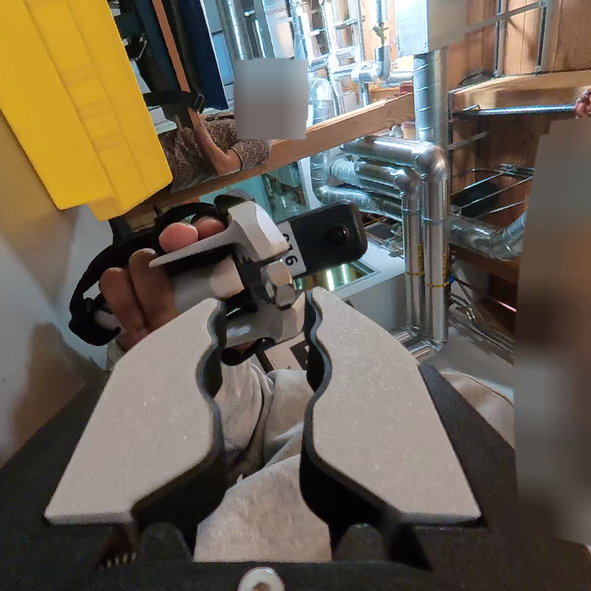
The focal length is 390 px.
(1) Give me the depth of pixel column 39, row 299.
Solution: 0.216 metres
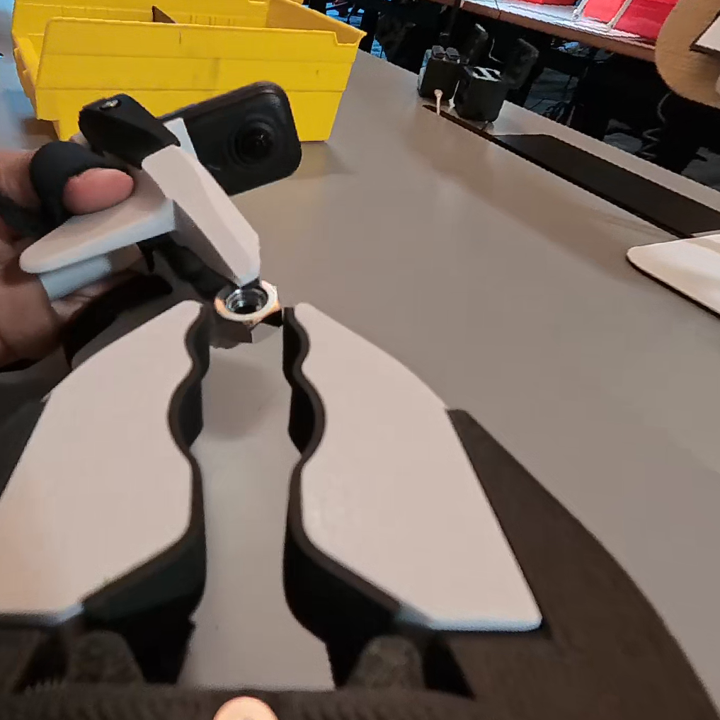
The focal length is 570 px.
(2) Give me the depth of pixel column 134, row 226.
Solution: 0.149 metres
